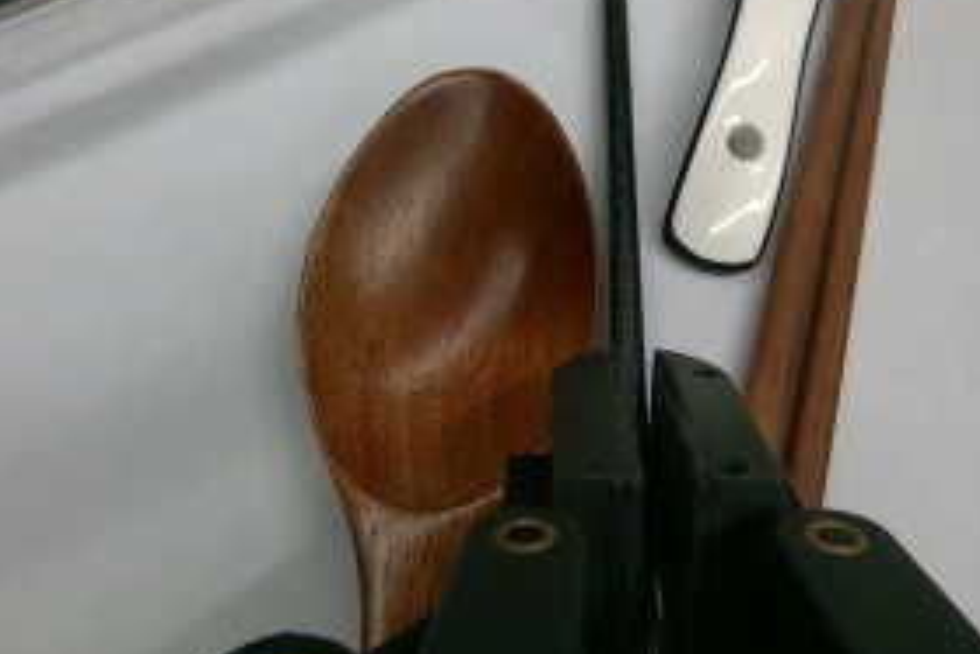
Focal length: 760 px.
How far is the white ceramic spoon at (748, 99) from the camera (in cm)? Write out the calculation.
Real size ≈ 1.4 cm
Endpoints: (714, 90), (792, 112)
Size in pixels = sqrt((792 - 714)^2 + (112 - 90)^2) = 81 px
Distance = focal length * real size / size in pixels = 760 * 1.4 / 81 = 13.1 cm
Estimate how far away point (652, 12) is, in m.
0.149
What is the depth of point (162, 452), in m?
0.106
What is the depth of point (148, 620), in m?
0.097
